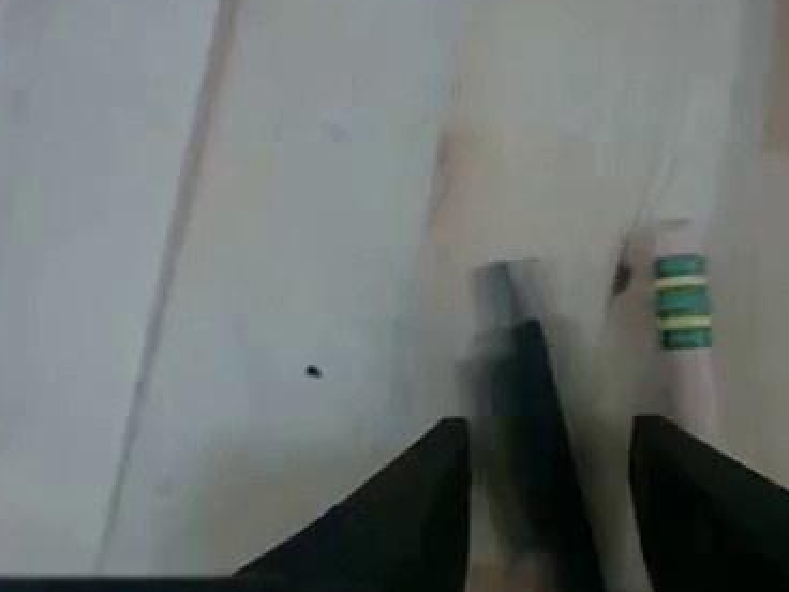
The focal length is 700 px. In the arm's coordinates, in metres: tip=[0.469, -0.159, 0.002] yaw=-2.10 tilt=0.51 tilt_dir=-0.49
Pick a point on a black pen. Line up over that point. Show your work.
Black pen: at (545, 434)
Spot straight below the gripper: (557, 450)
Gap right in the picture ~ -0.002 m
Gap up in the picture ~ 0.003 m
Picture right, in the arm's axes = (cos(yaw), sin(yaw)) = (cos(-2.10), sin(-2.10)) = (-0.505, -0.863)
Picture up, in the arm's axes = (-sin(yaw), cos(yaw)) = (0.863, -0.505)
Move = gap right * picture right + gap up * picture up = -0.002 * (-0.505, -0.863) + 0.003 * (0.863, -0.505) = (0.004, 0.000) m
Target = tip + move = (0.469, -0.159) + (0.004, 0.000) = (0.473, -0.159) m
Length of the move = sqrt(0.004**2 + 0.000**2) = 0.004 m
Lined up before moving (within 0.02 m)? 0.004 < 0.02, so yes
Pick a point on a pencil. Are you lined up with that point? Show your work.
Pencil: at (682, 339)
Spot straight below the gripper: (557, 450)
Gap right in the picture ~ 0.020 m
Gap up in the picture ~ 0.016 m
Picture right, in the arm's axes = (cos(yaw), sin(yaw)) = (cos(-2.10), sin(-2.10)) = (-0.505, -0.863)
Picture up, in the arm's axes = (-sin(yaw), cos(yaw)) = (0.863, -0.505)
Move = gap right * picture right + gap up * picture up = 0.020 * (-0.505, -0.863) + 0.016 * (0.863, -0.505) = (0.004, -0.025) m
Target = tip + move = (0.469, -0.159) + (0.004, -0.025) = (0.473, -0.184) m
Length of the move = sqrt(0.004**2 + (-0.025)**2) = 0.025 m
Lined up (within 0.02 m)? 0.025 >= 0.02, so no
